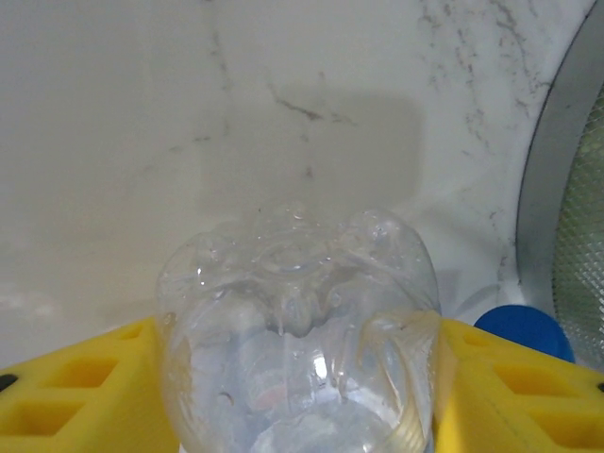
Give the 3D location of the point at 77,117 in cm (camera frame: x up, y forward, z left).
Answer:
(2.4, 8.0, 4.9)

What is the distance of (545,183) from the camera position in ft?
0.43

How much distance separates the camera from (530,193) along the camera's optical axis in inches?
5.39

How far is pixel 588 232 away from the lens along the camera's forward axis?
121 mm

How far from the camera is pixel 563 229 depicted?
0.13 meters

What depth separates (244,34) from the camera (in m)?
0.09

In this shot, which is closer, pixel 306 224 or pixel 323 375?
pixel 323 375

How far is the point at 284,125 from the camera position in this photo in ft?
0.32

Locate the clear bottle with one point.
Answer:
(297, 329)

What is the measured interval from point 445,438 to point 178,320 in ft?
0.20

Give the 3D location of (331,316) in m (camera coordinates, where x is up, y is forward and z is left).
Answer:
(-0.021, 0.083, -0.007)

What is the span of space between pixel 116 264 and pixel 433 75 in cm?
10.5

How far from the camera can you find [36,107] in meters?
0.08

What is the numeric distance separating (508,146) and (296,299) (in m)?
0.10

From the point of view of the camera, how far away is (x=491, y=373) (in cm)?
6.8

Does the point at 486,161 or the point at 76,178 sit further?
the point at 486,161

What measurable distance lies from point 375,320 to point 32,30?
3.67 inches

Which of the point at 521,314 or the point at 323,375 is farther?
the point at 521,314
